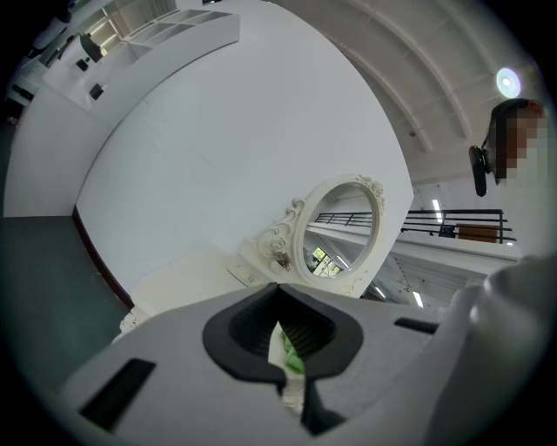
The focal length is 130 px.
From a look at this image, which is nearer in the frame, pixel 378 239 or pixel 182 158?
pixel 182 158

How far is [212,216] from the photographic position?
0.551m

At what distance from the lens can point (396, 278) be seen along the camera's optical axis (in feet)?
11.102

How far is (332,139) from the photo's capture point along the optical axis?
2.146 ft

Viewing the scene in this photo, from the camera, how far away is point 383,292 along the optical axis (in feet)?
15.916

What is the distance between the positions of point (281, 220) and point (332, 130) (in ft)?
2.019

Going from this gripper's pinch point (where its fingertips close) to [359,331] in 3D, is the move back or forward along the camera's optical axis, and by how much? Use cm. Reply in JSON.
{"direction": "back", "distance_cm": 6.7}

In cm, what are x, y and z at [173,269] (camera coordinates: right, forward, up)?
(-23.4, 23.6, -10.7)

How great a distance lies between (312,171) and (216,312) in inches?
26.93

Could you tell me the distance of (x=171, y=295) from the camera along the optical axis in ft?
0.592

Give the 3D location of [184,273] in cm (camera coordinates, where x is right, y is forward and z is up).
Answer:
(-22.0, 25.7, -12.3)

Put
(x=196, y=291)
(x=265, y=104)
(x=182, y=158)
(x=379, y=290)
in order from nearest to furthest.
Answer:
1. (x=196, y=291)
2. (x=182, y=158)
3. (x=265, y=104)
4. (x=379, y=290)

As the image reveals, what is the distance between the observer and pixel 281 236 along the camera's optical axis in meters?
0.583

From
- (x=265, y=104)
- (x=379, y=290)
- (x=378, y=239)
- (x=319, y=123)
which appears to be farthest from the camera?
(x=379, y=290)

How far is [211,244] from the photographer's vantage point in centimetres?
50.9

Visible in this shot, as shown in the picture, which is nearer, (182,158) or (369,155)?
(182,158)

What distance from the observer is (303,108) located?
611 millimetres

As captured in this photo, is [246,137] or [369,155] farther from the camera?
[369,155]

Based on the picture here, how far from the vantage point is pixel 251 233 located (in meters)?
0.593

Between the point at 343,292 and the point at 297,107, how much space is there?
3.610 ft

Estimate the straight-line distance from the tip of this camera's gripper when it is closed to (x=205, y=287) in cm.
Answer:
27.3

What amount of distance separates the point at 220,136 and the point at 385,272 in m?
5.568

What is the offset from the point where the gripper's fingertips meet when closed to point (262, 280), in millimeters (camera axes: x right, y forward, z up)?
(-68, 344, -165)

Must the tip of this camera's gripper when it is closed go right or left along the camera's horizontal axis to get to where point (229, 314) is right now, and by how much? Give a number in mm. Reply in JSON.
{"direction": "left", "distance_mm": 36}

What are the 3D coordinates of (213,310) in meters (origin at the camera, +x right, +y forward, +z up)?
(-0.038, 0.063, -0.052)

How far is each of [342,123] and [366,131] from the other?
22.6cm

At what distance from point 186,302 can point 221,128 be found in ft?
2.322
